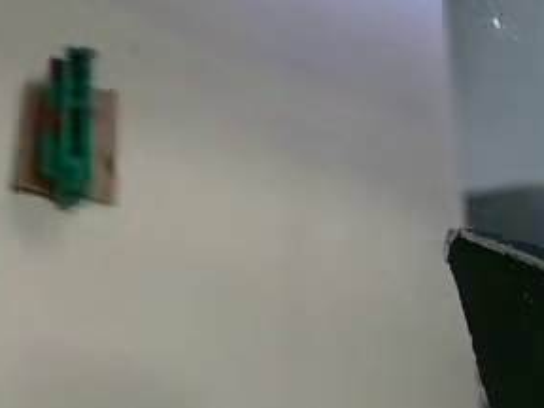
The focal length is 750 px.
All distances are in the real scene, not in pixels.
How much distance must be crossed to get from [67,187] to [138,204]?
21 mm

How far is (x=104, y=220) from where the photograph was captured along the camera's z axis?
189 mm

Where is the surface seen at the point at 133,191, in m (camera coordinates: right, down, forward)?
(-0.038, -0.003, 0.197)

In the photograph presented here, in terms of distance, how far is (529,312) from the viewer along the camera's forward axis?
8.9cm

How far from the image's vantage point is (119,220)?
0.191 m

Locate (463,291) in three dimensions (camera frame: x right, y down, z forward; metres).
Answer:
(0.025, 0.012, 0.105)

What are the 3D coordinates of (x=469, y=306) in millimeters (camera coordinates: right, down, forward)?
(25, 14, 104)

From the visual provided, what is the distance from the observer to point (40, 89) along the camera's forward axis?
0.680 feet

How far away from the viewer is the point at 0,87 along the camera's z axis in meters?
0.203

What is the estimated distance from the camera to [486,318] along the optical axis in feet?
0.325

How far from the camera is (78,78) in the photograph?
0.649 ft

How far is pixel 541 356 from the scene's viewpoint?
0.087 metres

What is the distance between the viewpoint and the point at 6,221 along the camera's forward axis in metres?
0.179
